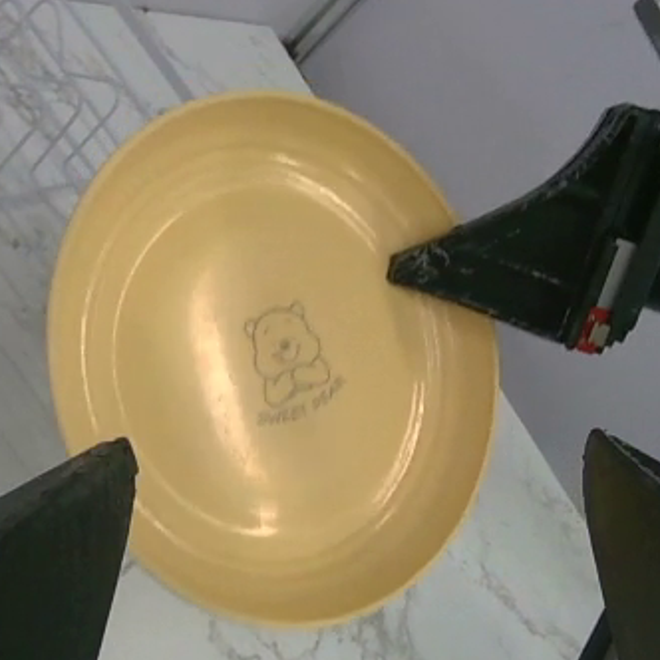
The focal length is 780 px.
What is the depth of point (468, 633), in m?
0.607
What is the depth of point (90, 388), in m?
0.256
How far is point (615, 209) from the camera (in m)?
0.309
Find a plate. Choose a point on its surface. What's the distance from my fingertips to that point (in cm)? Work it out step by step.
Where the fingertips would meet: pixel (354, 454), depth ≈ 14.9 cm
Plate: pixel (301, 402), depth ≈ 31.4 cm
Ahead = object depth − fingertip depth = 31.4 − 14.9 = 16.5 cm
Right of the fingertips ≈ -2.3 cm
Down from the fingertips ≈ 0.0 cm
Total distance = √(ahead² + right² + down²) = √(16.5² + (-2.3)² + 0.0²) = 16.7 cm
